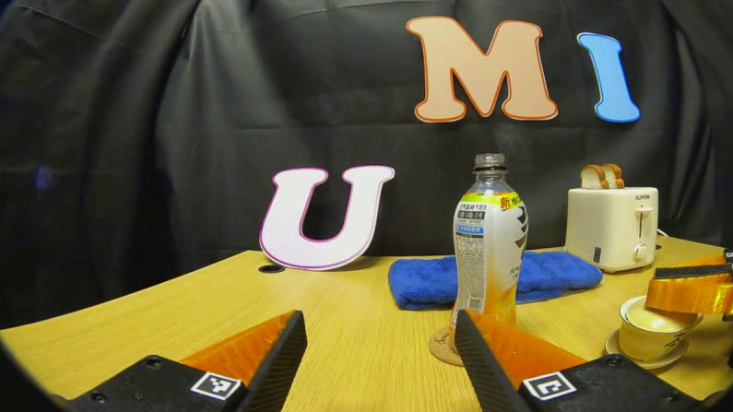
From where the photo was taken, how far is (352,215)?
0.73 meters

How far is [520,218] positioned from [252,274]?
1.726 feet

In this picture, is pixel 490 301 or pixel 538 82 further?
pixel 538 82

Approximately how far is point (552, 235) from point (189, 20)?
1.41 meters

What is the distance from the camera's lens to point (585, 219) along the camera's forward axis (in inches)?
20.43

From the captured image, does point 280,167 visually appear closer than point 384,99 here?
No

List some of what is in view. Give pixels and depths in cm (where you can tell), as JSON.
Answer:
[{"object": "water bottle", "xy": [489, 241]}, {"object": "round coaster", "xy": [442, 349], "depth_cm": 26.6}, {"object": "pale teacup", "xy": [646, 336]}, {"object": "white toaster", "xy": [612, 226], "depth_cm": 41.1}, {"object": "folded blue towel", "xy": [531, 275], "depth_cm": 39.0}]

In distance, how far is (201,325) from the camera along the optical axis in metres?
0.31

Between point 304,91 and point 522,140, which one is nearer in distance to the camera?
point 522,140

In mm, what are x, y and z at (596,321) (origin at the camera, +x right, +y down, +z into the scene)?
(280, 173, 259)

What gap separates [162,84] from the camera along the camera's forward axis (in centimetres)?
68.5

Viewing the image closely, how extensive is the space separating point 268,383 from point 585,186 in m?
0.73

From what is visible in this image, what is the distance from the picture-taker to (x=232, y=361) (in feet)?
0.29

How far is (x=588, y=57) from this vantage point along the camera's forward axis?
565 mm

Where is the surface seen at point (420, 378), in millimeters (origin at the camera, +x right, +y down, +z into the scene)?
(46, 180, 223)

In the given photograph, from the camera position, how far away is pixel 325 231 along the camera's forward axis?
792 mm

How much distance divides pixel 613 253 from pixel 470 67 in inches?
23.27

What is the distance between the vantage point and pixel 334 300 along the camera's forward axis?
0.44 meters
